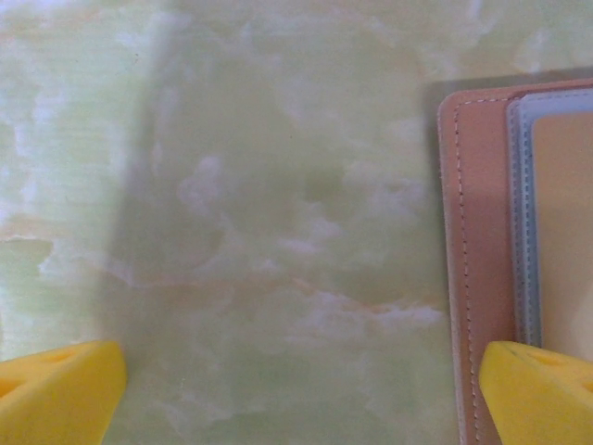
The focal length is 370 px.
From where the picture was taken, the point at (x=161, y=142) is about 9.3 centimeters away.
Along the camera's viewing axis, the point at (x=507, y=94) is 9.1 centimeters out.
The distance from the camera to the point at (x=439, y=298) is 9.6 centimeters.
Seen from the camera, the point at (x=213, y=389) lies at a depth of 9.5 centimeters.
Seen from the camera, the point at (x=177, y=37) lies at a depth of 9.2 centimeters.
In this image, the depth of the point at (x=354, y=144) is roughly 9.4 centimeters.
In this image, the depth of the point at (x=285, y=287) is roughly 9.5 centimeters.
